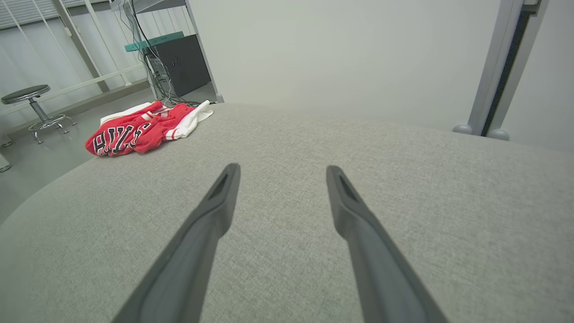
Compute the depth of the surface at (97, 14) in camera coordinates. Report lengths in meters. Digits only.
2.117
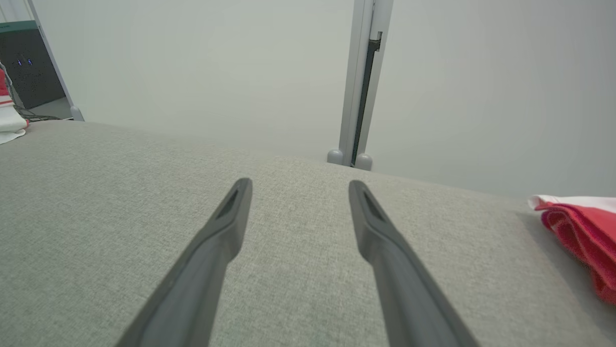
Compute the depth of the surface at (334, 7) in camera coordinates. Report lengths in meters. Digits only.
0.449
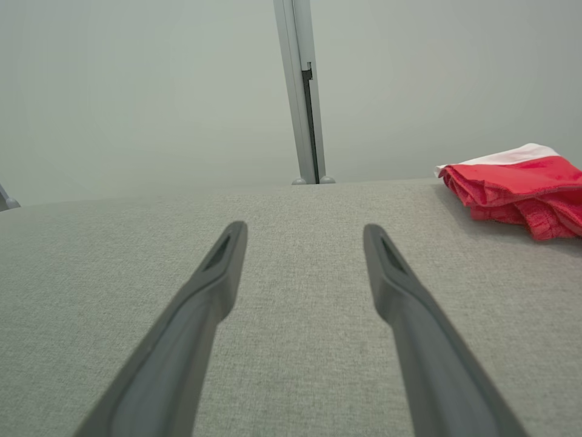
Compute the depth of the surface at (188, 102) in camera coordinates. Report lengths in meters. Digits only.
0.672
